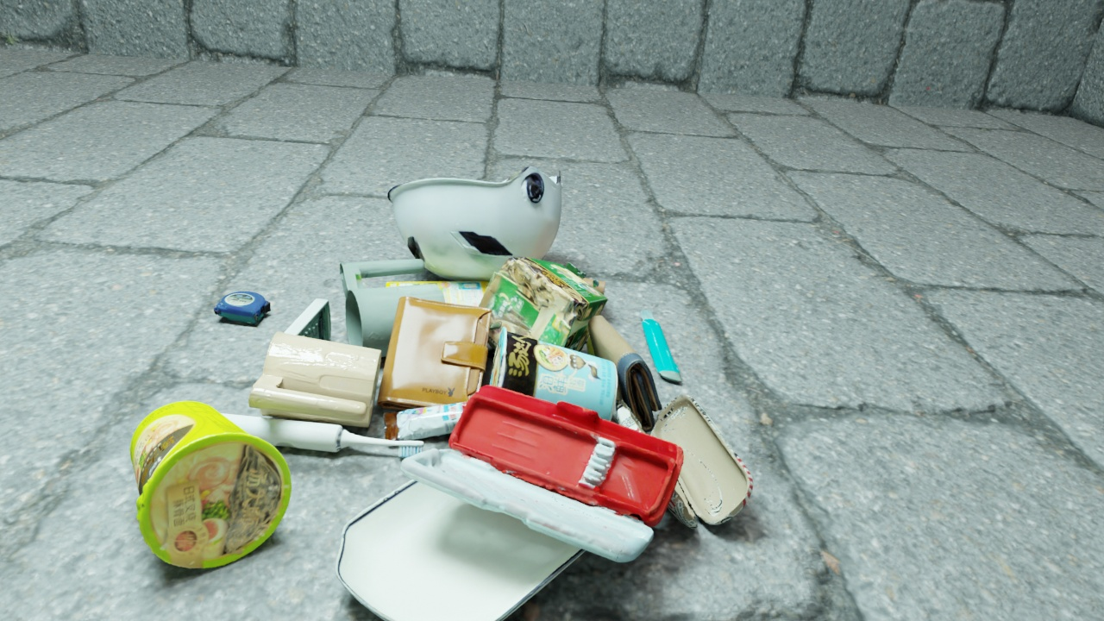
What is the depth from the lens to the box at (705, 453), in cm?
73.8
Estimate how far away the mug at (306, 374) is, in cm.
76.8
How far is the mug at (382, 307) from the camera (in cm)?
93.6
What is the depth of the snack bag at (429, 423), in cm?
79.3
